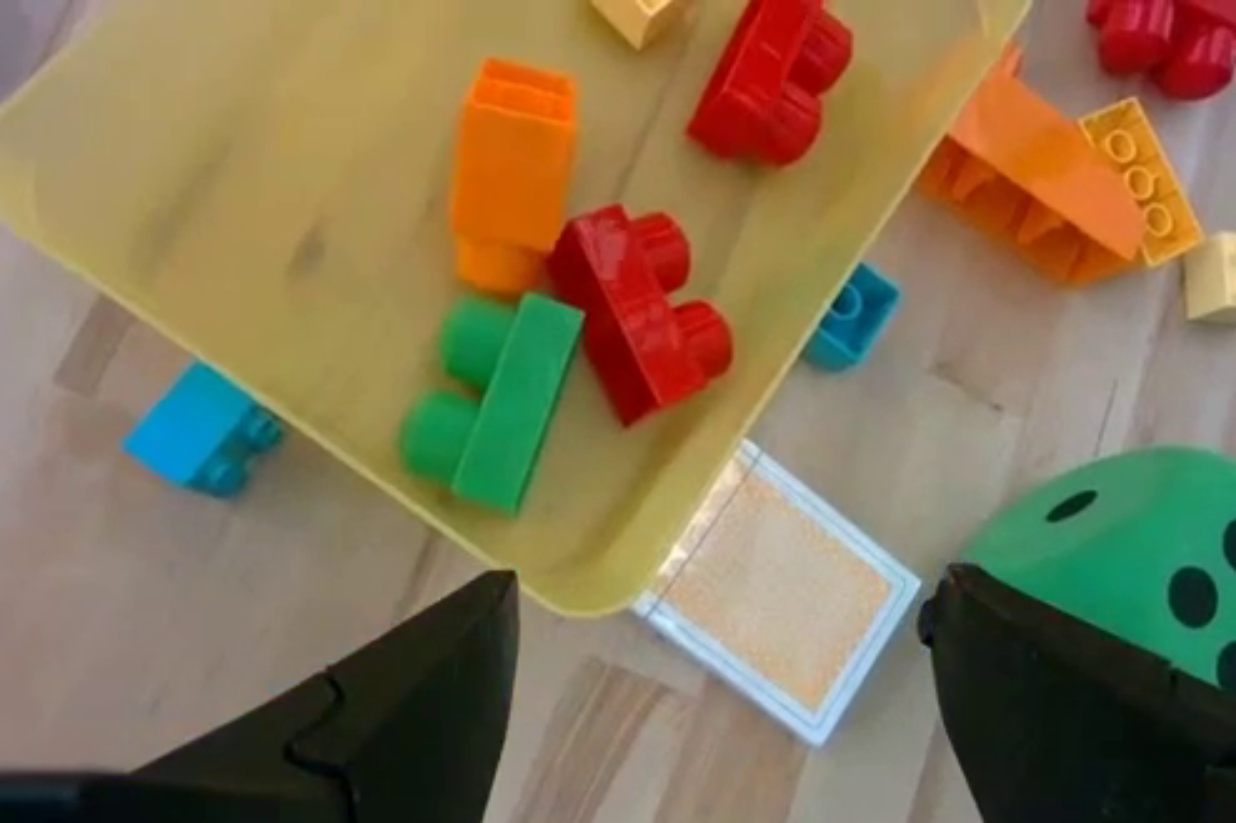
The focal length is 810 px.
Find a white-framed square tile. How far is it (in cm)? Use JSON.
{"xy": [779, 589], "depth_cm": 26.1}
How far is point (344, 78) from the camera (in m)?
0.267
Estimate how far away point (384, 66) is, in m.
0.271
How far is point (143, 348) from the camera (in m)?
0.242
